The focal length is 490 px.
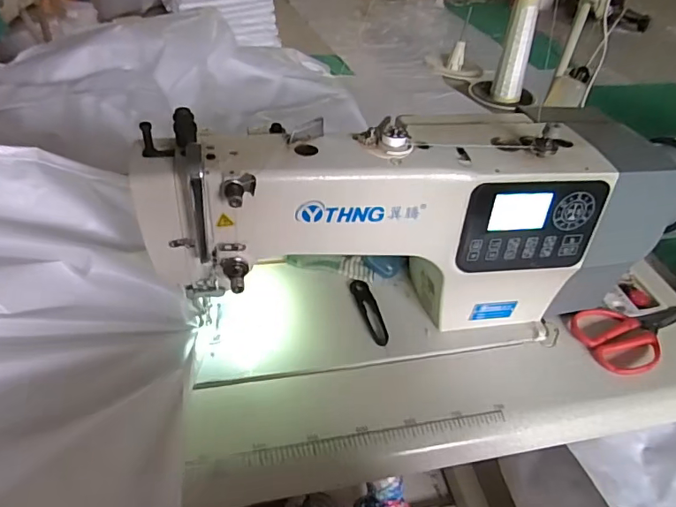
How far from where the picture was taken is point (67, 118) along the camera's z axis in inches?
46.75

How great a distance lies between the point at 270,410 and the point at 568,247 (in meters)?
0.357

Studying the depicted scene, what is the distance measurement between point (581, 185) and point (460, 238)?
13.0 cm

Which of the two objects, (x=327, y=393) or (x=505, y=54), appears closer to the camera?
(x=327, y=393)

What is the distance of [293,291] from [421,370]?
18.9 cm

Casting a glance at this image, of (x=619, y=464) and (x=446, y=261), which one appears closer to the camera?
(x=446, y=261)

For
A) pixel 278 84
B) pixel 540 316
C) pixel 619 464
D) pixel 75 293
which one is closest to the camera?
pixel 75 293

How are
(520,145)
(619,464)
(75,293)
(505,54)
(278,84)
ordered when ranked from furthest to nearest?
(278,84)
(505,54)
(619,464)
(75,293)
(520,145)

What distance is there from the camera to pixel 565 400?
0.540m

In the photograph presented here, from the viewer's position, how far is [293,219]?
0.453 metres

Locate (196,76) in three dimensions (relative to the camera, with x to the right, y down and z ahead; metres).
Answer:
(-0.322, -0.404, 1.131)

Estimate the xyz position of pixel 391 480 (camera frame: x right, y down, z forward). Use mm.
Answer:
(71, 302, 653)

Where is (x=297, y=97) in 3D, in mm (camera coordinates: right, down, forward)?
(-129, -496, 1572)

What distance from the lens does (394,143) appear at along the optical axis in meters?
0.464

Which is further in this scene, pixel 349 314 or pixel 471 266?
pixel 349 314

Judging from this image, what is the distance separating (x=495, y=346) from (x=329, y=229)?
26.9 cm

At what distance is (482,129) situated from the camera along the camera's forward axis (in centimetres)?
51.9

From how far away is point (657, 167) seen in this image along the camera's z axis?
0.531 m

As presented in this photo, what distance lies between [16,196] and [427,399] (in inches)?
20.48

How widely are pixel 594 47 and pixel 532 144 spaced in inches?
15.30

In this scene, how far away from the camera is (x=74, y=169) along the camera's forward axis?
0.605 meters

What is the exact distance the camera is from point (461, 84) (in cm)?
96.1

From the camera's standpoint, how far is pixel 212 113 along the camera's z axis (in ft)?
3.716
